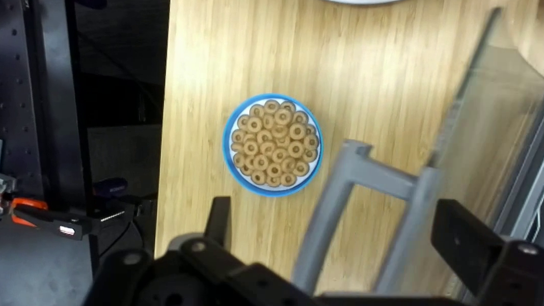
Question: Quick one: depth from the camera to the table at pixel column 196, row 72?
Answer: 41.2 cm.

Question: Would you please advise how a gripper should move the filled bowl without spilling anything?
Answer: Please grip the bowl gently but securely by its rim, keep it level, and lift and move it slowly.

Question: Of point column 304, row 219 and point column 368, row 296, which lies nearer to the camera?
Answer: Point column 368, row 296.

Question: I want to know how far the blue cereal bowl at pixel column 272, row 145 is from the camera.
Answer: 35.9 cm.

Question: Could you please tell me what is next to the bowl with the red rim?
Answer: The bowl's rim is actually blue rather than red, and a grey frame-like object is to its right.

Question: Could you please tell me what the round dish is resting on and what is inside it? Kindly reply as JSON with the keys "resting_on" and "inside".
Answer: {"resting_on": "wooden tabletop", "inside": "ring-shaped pieces that look like cereal"}

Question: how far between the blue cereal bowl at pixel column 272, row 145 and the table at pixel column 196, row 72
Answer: 12.8 cm.

